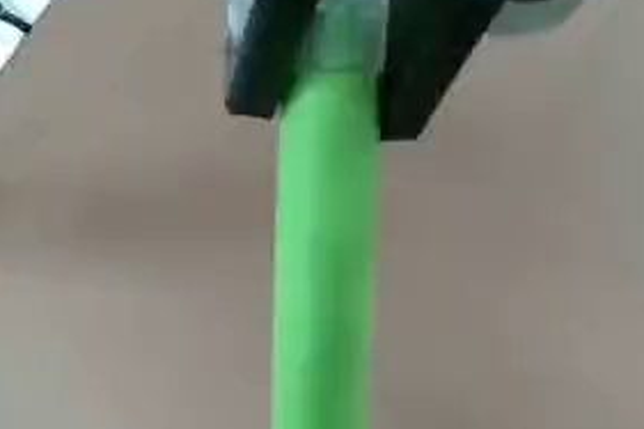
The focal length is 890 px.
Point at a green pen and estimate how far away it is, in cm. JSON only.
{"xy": [328, 308], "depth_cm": 12.2}
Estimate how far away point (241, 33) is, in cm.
11.4
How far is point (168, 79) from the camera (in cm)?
53.7
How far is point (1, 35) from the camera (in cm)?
56.1
